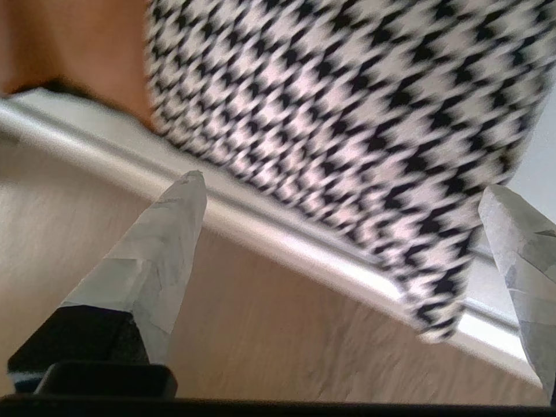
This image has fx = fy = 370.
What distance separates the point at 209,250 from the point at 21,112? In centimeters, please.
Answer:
about 26.7 centimeters
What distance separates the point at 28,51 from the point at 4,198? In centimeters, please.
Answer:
about 34.6 centimeters
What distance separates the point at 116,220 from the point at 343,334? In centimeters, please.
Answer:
about 30.5 centimeters
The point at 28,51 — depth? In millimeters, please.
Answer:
about 302 millimeters
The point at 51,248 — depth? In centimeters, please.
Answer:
about 52.9 centimeters
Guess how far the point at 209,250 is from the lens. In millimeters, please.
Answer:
about 423 millimeters
